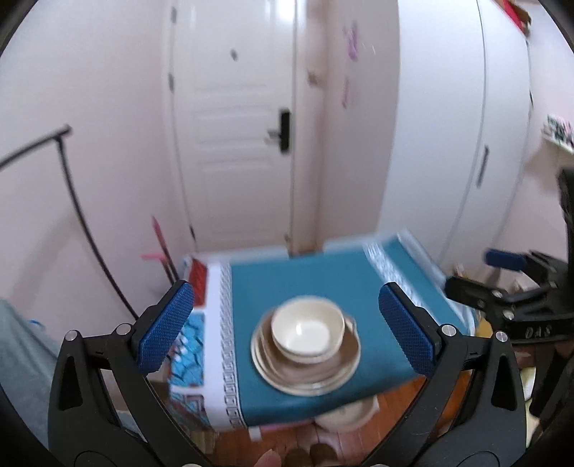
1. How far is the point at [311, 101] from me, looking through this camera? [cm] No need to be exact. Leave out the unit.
124
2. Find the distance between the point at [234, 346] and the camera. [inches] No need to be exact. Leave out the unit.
17
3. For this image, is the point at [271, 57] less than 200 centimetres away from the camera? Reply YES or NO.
YES
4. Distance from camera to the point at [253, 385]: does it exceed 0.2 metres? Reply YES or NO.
YES
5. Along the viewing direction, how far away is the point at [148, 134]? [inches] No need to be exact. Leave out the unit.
36
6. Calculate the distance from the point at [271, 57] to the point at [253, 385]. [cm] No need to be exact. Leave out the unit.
151
